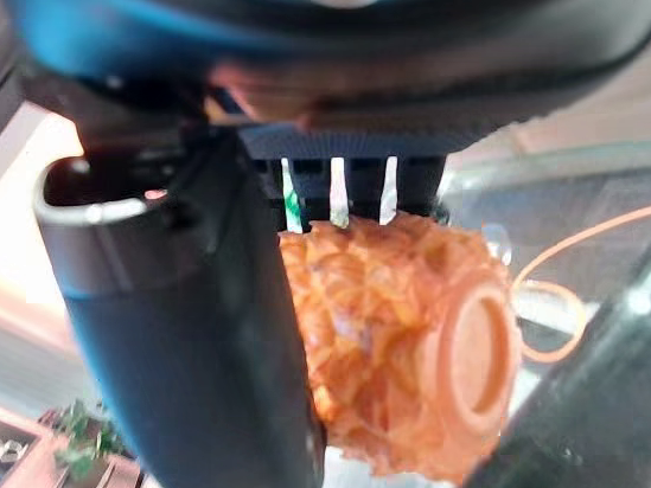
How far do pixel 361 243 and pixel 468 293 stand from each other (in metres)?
0.04

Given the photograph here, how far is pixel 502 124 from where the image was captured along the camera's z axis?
6.3 centimetres

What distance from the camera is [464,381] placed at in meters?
0.09

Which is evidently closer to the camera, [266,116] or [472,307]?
[266,116]

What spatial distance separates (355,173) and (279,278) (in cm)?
7.7

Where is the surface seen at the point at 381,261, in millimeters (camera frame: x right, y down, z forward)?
(16, 5, 105)

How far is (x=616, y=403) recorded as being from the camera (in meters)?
0.20

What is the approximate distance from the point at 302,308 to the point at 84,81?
77 millimetres

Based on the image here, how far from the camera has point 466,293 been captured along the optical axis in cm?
9.8

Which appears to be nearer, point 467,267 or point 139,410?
point 139,410

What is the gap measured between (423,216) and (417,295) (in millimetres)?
44

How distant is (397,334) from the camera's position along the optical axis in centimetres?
9.3

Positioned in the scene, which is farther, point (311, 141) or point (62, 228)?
point (311, 141)

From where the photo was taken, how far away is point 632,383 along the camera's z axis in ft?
0.64

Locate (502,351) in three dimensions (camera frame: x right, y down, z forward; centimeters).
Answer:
(5.2, 3.2, 10.4)

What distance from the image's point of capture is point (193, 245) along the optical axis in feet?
0.16

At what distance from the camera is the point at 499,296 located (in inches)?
4.09
